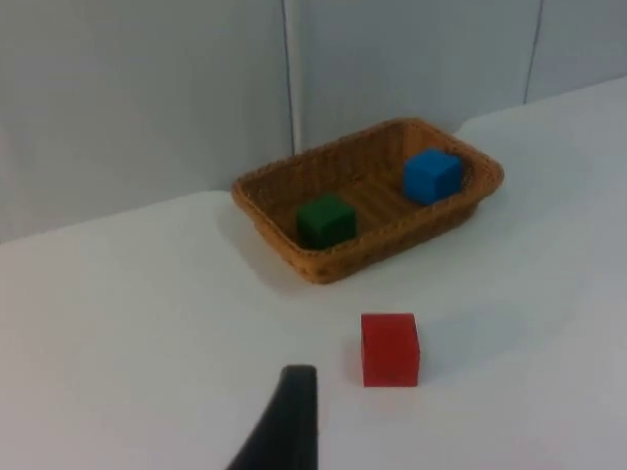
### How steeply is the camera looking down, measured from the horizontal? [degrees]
37°

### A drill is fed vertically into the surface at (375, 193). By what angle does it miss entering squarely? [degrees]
0°

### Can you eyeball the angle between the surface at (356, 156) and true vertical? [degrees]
17°

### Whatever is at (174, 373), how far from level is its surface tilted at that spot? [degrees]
0°

